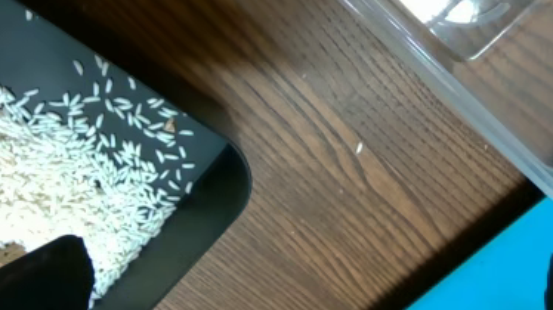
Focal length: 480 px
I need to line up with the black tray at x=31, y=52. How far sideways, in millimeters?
About 115 millimeters to the left, I think.
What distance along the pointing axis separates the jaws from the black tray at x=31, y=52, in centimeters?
About 10.6 centimeters.
